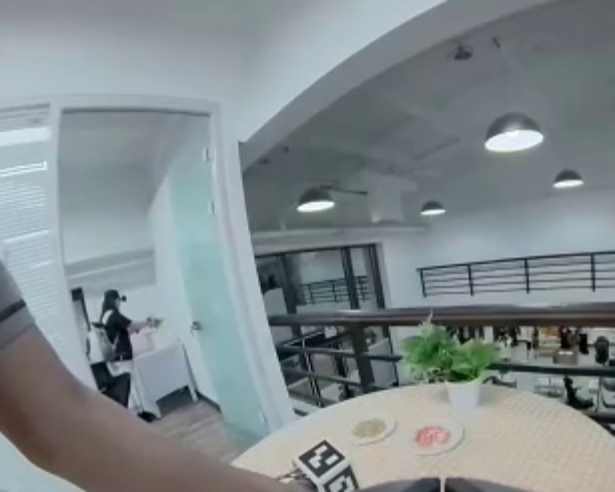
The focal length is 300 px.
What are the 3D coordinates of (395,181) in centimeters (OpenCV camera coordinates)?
(148.8, -120.6, 543.0)

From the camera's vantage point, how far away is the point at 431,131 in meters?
4.860

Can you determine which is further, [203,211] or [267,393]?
[203,211]

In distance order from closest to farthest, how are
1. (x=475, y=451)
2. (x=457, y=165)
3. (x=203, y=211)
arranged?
(x=475, y=451), (x=203, y=211), (x=457, y=165)

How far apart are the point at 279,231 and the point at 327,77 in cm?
377.0

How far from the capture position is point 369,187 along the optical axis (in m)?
5.212

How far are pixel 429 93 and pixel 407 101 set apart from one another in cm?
34.1

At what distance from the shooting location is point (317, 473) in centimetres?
34.2

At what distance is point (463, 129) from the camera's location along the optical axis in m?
4.677

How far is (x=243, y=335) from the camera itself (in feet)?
6.432

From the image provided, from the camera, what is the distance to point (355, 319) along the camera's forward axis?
1502mm

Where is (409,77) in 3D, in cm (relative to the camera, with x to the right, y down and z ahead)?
(105.0, -210.6, 354.0)

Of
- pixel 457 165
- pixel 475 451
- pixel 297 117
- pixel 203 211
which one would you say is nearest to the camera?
pixel 475 451

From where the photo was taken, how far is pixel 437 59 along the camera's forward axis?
10.286 feet

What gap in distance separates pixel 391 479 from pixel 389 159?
608.0 centimetres

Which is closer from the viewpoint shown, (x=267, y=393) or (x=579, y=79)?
(x=267, y=393)

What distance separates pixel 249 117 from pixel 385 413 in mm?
2004

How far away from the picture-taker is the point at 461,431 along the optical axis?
1.868 ft

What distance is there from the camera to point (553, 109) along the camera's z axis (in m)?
3.581

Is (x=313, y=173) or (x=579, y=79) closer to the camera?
(x=579, y=79)

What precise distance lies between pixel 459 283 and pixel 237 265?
6.155 m

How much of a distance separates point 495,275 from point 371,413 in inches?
249.11

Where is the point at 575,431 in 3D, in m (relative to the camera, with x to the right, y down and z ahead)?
(0.571, 0.396, 0.399)
